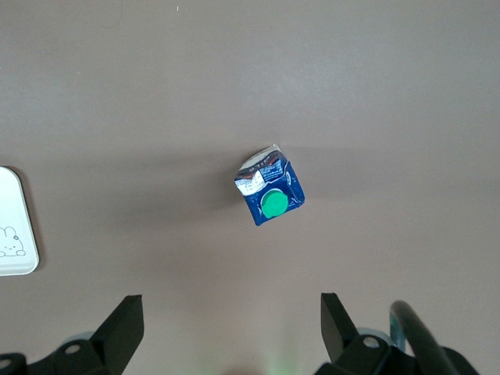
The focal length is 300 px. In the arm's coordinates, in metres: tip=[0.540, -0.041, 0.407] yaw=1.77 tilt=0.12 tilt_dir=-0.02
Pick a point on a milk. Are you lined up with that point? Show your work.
Milk: pixel (269, 195)
Spot straight below the gripper: (245, 198)
Error right in the picture ≈ 0.028 m
Error up in the picture ≈ 0.004 m
Picture right, in the arm's axes = (cos(yaw), sin(yaw)) = (cos(1.77), sin(1.77)) = (-0.198, 0.980)
Picture up, in the arm's axes = (-sin(yaw), cos(yaw)) = (-0.980, -0.198)
Move = error right × picture right + error up × picture up = 0.028 × (-0.198, 0.980) + 0.004 × (-0.980, -0.198) = (-0.009, 0.027) m
Target = tip + move = (0.540, -0.041) + (-0.009, 0.027) = (0.531, -0.014) m
Distance to move = √((-0.009)² + 0.027²) = 0.028 m
Lined up (within 0.02 m)? 0.028 ≥ 0.02, so no
